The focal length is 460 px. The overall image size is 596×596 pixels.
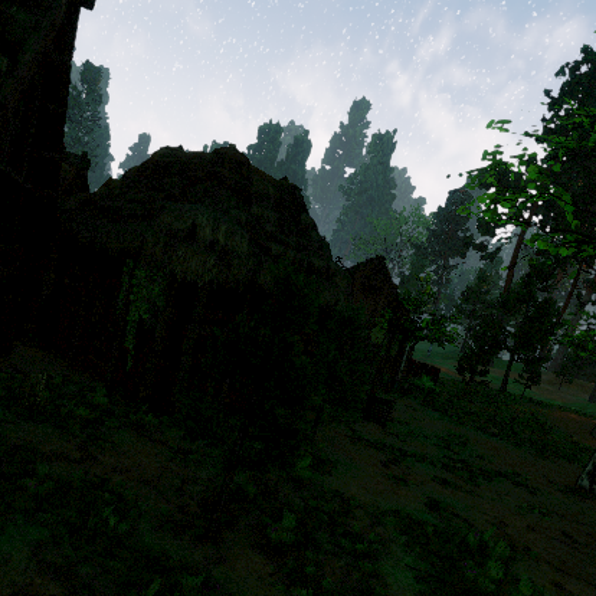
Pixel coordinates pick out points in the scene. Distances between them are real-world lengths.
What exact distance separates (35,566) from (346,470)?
7166mm

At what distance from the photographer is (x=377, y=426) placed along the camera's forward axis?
1623cm

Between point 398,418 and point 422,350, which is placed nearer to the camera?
point 398,418

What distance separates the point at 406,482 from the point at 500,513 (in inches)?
87.8

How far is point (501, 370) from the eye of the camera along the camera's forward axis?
56137 millimetres

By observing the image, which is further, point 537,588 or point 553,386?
point 553,386

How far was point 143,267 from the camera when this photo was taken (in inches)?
428

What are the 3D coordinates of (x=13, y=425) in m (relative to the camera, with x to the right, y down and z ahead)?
(-4.56, 2.03, 6.71)

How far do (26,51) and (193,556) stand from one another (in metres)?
7.23

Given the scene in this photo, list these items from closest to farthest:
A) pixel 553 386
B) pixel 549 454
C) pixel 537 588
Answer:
1. pixel 537 588
2. pixel 549 454
3. pixel 553 386

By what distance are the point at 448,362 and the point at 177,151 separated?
2067 inches

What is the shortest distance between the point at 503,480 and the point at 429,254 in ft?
221

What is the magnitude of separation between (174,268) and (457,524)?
7711 mm

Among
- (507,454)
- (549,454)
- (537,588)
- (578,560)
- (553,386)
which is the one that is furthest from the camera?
(553,386)

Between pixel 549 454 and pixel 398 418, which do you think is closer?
pixel 398 418

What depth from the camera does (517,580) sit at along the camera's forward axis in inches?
280

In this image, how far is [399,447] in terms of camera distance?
14718 mm

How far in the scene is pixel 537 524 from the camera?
1076 centimetres

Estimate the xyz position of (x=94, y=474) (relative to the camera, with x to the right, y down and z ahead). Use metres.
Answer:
(-2.98, 2.57, 6.15)

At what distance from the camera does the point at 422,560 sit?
693 cm

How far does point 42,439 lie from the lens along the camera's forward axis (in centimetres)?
671

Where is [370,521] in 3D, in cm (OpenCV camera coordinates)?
(126, 395, 781)

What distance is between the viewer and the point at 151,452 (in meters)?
7.65
